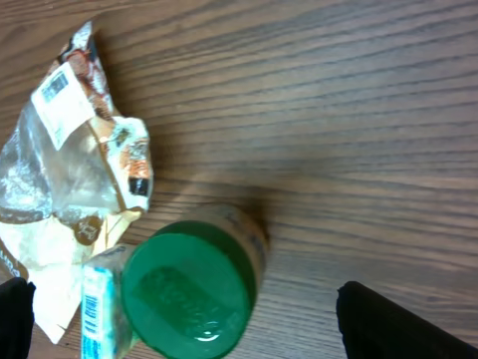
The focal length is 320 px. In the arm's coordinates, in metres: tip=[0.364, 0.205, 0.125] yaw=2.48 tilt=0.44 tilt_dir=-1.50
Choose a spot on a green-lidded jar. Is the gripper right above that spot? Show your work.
Green-lidded jar: at (192, 272)
Going straight down, the gripper lands at: (235, 233)
Offset right in the image: about -0.017 m
Offset up in the image: about -0.014 m
Image right, in the arm's axes = (cos(yaw), sin(yaw)) = (cos(2.48), sin(2.48)) = (-0.789, 0.614)
Image up, in the arm's axes = (-sin(yaw), cos(yaw)) = (-0.614, -0.789)
Move = offset right * image right + offset up * image up = -0.017 * (-0.789, 0.614) + (-0.014) * (-0.614, -0.789) = (0.022, 0.001) m
New position = tip + move = (0.364, 0.205) + (0.022, 0.001) = (0.386, 0.206) m
Distance to move = sqrt(0.022^2 + 0.001^2) = 0.022 m
Lined up (within 0.02 m)? 0.022 >= 0.02, so no
